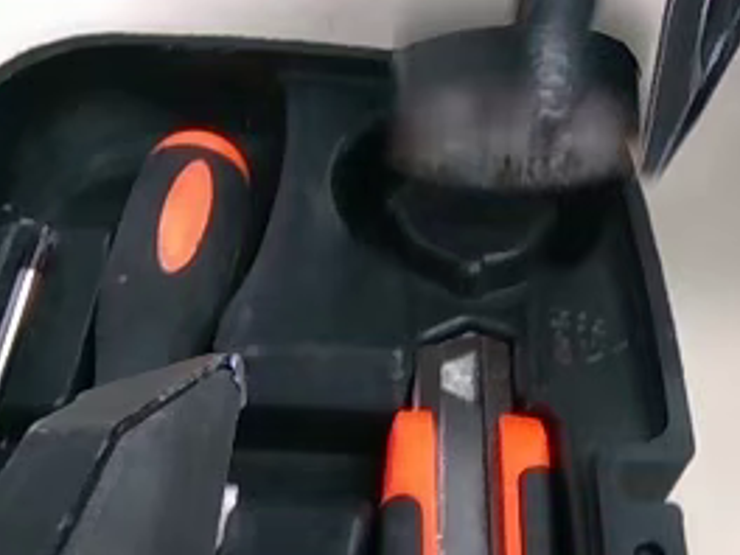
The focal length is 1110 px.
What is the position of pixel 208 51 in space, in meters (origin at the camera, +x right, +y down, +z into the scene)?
(-0.034, -0.049, 0.251)

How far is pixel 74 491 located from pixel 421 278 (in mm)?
147

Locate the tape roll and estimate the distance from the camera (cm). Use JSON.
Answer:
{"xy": [511, 110], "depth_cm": 21.4}

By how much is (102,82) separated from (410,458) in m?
0.116

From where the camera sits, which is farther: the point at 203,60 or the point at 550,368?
the point at 203,60

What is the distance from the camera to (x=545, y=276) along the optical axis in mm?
215

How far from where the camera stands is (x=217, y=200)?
0.224 m

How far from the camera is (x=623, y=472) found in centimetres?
17.9

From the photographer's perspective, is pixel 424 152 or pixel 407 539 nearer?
pixel 407 539

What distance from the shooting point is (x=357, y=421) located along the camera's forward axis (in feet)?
0.661

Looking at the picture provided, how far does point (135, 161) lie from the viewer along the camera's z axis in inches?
9.65

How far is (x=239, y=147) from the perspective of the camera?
0.246 metres

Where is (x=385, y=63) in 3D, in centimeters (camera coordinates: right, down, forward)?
(0.4, -4.7, 24.6)

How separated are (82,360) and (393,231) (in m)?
0.064

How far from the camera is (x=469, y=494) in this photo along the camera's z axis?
0.612 feet

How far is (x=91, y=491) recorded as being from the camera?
7.4 centimetres
